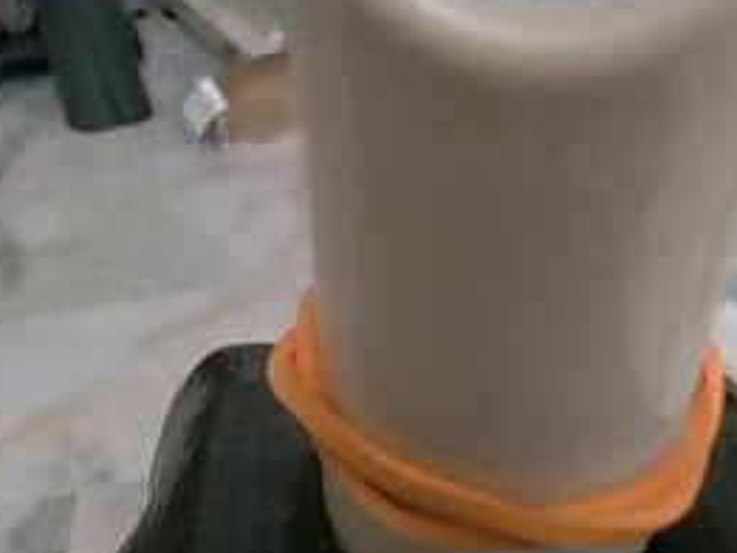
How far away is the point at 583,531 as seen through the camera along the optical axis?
2.47 inches

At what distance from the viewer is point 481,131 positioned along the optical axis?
0.246 ft

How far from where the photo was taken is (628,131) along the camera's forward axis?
0.07m

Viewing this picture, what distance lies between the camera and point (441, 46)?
0.237 ft

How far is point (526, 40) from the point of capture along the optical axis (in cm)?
7.1

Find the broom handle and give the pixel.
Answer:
(523, 297)

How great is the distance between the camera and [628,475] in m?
0.06
